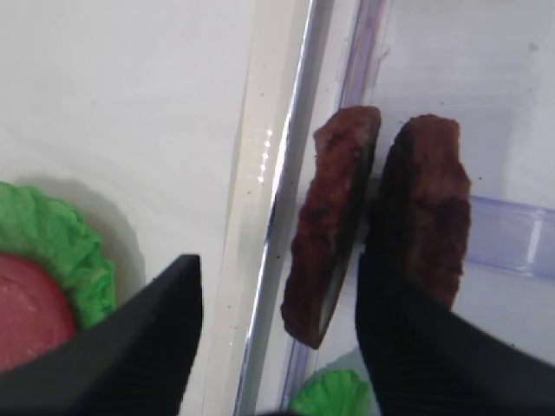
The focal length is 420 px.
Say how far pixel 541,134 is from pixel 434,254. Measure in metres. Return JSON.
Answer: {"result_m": 0.124}
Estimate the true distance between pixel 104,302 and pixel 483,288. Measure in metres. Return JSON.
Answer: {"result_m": 0.184}
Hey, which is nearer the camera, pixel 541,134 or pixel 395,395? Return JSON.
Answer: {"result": "pixel 395,395"}
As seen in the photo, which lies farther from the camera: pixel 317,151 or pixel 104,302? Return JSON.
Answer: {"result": "pixel 104,302"}
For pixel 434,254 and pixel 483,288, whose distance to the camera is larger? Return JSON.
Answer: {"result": "pixel 483,288"}
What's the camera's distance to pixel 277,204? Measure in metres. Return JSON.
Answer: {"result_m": 0.214}
